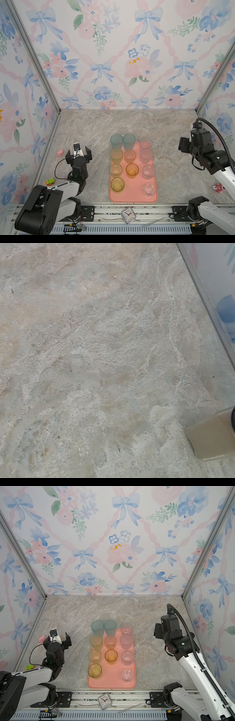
Judge whether the point at column 49, row 394 lies more than 800 millimetres away from the camera.
Answer: No
Tell me the depth offset from the dark-capped beige bottle seen at column 234, row 436 to the point at column 212, row 328. Measure in mm.
Answer: 164 millimetres
Tell me the distance between the dark-capped beige bottle seen at column 234, row 436 and the point at column 49, row 394. Measure in mm.
Answer: 216 millimetres
